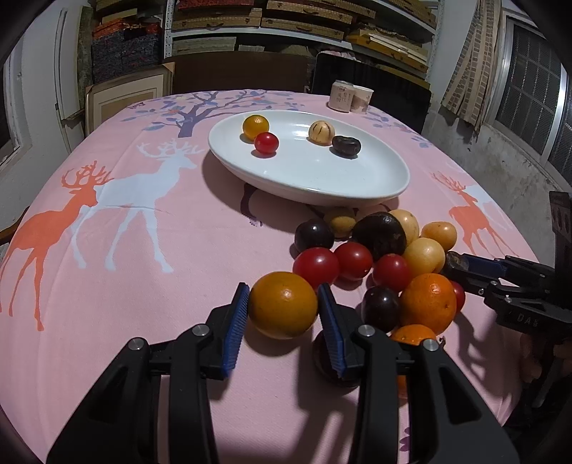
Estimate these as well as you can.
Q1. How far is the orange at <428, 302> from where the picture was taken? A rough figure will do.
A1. 114 millimeters

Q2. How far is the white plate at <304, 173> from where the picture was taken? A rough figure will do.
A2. 244 millimeters

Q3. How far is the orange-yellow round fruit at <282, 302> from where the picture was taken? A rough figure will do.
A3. 102 millimeters

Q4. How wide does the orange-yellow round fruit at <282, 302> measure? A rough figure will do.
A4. 35 millimeters

